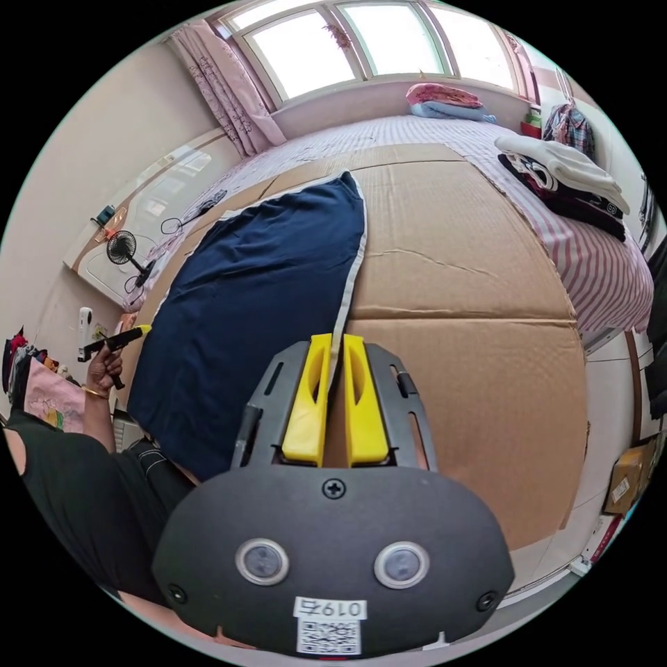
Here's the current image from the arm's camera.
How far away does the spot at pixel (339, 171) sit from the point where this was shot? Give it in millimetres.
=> Maybe 384 millimetres.
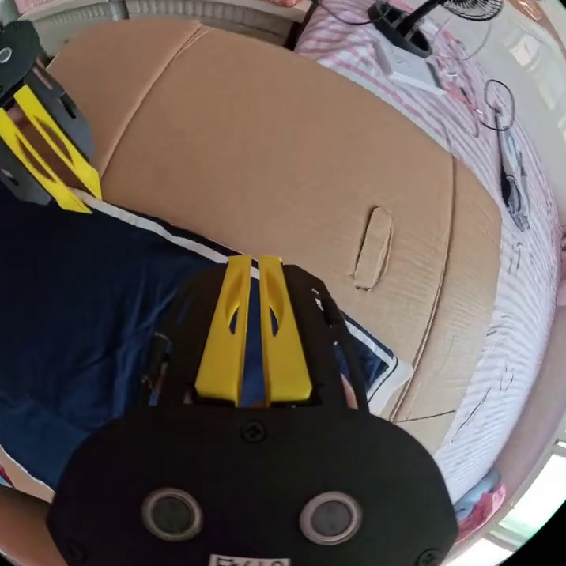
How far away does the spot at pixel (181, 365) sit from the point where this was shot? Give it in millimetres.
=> Maybe 64 millimetres.
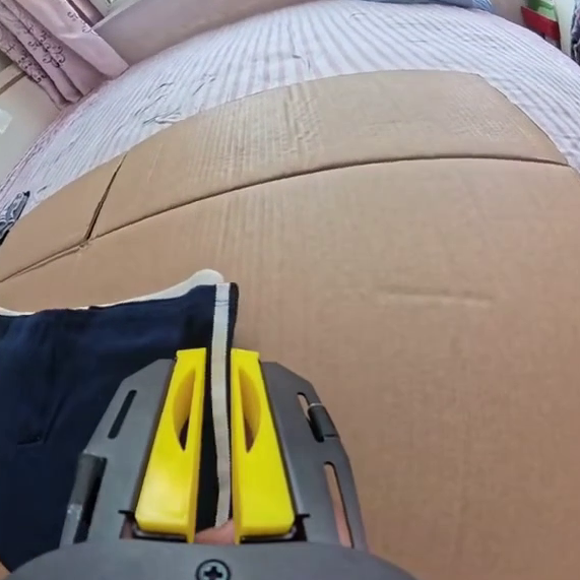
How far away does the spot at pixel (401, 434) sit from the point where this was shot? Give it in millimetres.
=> Maybe 153 millimetres.
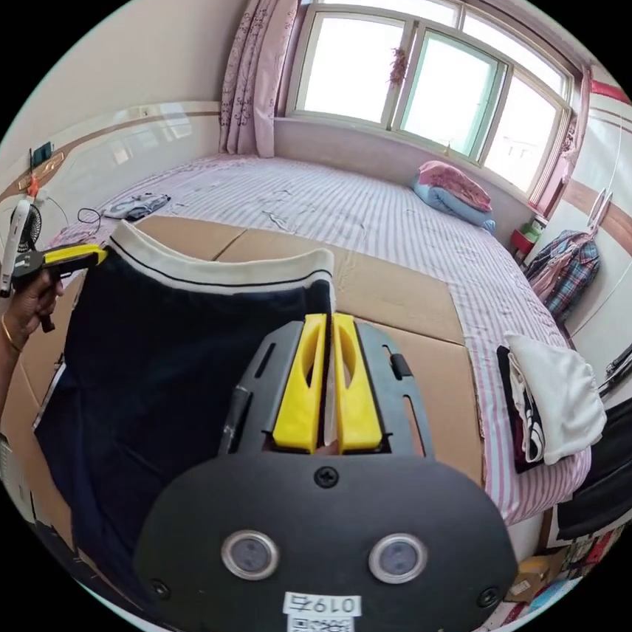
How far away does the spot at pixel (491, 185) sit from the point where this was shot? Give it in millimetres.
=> Maybe 1210 millimetres.
